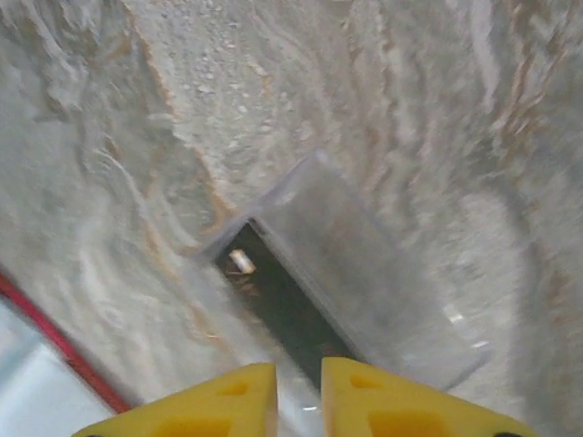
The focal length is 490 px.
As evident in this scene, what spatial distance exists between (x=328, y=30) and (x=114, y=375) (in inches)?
8.09

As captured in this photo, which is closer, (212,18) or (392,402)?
(392,402)

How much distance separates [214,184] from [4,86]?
4.71 inches

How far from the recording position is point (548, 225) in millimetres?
251

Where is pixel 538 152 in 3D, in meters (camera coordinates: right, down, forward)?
(0.131, -0.035, 0.254)

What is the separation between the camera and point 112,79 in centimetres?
25.0

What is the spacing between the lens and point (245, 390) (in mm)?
79

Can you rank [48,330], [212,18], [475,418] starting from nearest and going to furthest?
[475,418] < [48,330] < [212,18]

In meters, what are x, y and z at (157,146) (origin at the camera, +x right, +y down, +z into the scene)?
(-0.068, -0.037, 0.247)

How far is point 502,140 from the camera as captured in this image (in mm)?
254

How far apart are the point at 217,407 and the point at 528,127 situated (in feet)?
0.788

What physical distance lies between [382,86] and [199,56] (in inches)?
3.85

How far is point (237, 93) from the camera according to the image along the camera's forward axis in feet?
0.825

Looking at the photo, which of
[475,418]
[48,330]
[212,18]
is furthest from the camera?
[212,18]

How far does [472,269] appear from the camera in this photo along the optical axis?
0.810 ft

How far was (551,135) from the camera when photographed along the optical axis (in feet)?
0.838

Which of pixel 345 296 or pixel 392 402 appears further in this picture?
pixel 345 296

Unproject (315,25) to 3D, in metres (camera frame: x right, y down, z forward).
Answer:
(0.013, -0.103, 0.257)

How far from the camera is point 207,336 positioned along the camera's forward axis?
0.239 meters

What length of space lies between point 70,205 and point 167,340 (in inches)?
3.25

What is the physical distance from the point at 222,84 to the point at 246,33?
0.102 feet

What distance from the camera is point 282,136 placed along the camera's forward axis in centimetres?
25.0

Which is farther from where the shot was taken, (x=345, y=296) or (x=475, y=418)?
(x=345, y=296)
